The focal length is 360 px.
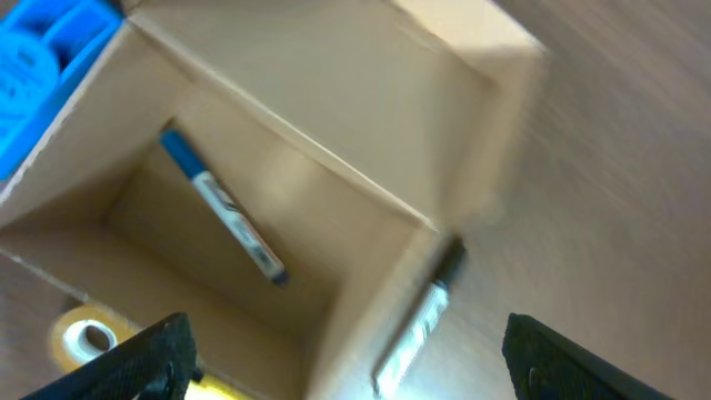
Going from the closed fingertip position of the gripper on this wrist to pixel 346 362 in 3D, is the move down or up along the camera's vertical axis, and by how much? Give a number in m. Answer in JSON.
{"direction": "down", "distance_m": 0.058}

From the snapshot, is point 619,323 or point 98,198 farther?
point 619,323

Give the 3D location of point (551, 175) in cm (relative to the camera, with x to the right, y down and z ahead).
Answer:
(17.0, -2.0, 30.7)

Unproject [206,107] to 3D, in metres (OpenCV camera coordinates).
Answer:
(-0.110, -0.069, 0.271)

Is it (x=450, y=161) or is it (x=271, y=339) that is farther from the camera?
(x=271, y=339)

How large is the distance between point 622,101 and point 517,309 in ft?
0.664

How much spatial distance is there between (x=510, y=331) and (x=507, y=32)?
0.203m

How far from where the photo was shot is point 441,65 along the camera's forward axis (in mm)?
235

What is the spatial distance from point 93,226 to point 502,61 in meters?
0.305

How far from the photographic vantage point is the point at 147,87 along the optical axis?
0.217 meters

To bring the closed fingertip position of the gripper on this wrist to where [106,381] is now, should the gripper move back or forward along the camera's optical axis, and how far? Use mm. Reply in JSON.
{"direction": "back", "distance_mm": 33}

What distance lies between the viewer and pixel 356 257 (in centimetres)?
29.0

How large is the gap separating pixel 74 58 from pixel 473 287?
344mm

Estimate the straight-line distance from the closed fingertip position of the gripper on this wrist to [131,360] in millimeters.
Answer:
50

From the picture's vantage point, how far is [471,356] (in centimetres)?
30.7

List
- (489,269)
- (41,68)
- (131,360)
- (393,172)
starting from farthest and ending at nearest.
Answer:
1. (489,269)
2. (41,68)
3. (393,172)
4. (131,360)

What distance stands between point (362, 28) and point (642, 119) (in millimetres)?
267

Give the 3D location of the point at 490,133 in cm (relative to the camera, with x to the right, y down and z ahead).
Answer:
(8.3, -3.9, 21.5)

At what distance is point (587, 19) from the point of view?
0.303 meters

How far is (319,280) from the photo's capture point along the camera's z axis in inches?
11.32

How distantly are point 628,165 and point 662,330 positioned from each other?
6.13 inches

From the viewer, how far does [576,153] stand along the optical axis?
1.011ft

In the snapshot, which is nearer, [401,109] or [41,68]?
[401,109]

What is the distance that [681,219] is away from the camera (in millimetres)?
322

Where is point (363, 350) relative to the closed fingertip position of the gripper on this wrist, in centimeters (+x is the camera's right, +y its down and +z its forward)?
(1.0, 9.1, 20.2)

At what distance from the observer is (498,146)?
20.1cm

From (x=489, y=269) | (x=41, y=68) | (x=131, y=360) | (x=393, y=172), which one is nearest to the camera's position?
(x=131, y=360)
